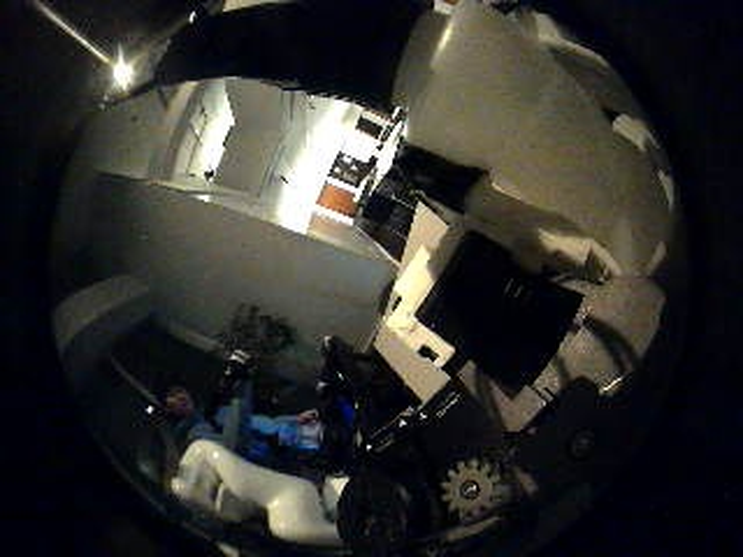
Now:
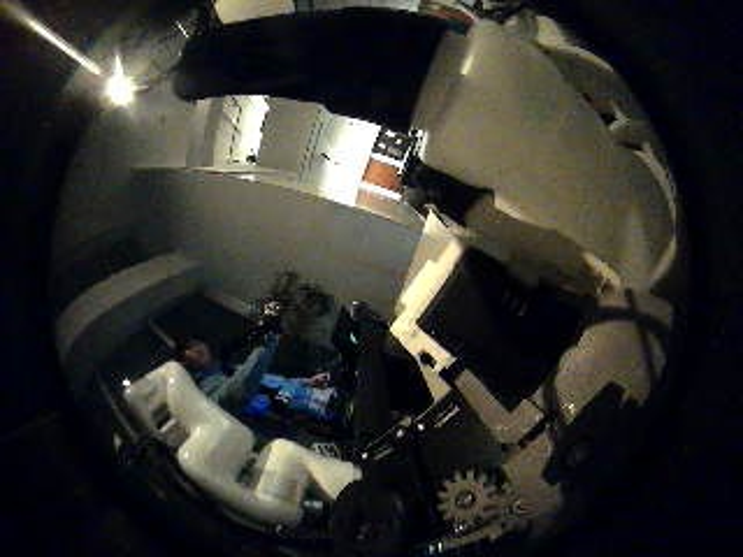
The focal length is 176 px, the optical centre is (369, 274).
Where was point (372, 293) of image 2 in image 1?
[336, 325]
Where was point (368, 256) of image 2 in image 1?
[331, 286]
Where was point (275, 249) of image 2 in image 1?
[234, 278]
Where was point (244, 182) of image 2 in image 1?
[205, 203]
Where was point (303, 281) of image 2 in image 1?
[264, 313]
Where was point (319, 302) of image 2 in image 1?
[283, 335]
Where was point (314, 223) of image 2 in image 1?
[278, 253]
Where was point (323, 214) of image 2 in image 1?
[284, 241]
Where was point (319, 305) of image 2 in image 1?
[283, 337]
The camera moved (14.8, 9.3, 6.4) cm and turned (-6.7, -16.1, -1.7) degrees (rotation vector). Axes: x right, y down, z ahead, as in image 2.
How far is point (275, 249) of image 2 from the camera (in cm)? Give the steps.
Same point in image 1: (234, 278)
Lens distortion: too large to triangulate
Depth by eye ≈ 192.4 cm
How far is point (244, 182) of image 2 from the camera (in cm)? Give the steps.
Same point in image 1: (205, 203)
Lens distortion: too large to triangulate
Depth by eye ≈ 161.1 cm
